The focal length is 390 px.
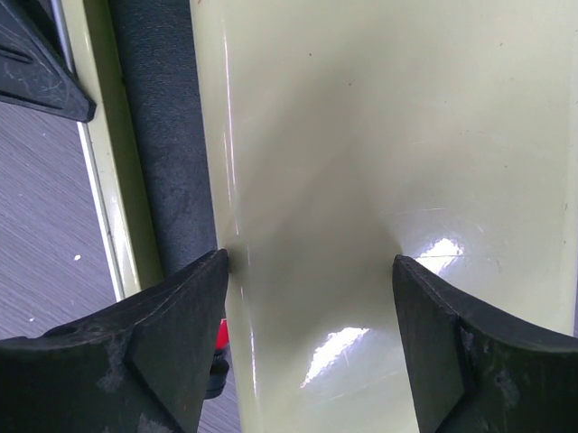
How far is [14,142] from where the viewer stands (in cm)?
29.9

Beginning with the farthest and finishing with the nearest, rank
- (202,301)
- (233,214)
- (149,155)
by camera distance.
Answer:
(149,155) > (233,214) > (202,301)

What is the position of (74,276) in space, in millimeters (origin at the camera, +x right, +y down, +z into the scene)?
(-170, 48, 321)

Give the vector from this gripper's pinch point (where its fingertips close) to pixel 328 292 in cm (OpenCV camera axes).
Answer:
(0.8, 1.2, 0.3)

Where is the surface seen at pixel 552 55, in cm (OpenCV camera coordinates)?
(9.8, -6.0, 13.8)

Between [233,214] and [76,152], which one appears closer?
[233,214]

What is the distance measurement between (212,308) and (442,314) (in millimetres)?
75

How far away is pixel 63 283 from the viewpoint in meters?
0.321

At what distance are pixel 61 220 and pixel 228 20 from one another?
9.71 inches

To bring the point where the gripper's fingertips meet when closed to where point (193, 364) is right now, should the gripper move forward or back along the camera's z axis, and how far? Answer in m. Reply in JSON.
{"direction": "back", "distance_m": 0.037}

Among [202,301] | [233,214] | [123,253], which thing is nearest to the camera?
[202,301]

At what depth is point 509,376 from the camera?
0.058 meters

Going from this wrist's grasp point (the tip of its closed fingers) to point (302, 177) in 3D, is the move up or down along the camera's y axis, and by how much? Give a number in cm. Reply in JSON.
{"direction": "up", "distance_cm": 3.2}

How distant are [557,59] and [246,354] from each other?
0.543 feet

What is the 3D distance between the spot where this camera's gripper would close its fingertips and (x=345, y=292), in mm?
20

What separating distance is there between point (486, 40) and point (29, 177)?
31.7 centimetres

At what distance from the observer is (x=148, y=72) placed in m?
0.290

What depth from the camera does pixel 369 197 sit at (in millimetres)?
146

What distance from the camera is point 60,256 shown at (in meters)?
0.317

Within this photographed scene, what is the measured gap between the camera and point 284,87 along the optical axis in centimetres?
13.8

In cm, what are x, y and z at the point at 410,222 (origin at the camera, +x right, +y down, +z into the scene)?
(4.7, 0.2, 14.7)

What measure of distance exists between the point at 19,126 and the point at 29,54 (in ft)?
0.366

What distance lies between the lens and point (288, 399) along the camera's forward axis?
161 mm

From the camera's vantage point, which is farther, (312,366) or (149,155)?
(149,155)

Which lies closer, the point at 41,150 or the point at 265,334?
the point at 265,334

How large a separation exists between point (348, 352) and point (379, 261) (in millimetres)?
40

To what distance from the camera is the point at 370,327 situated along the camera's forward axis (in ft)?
0.508
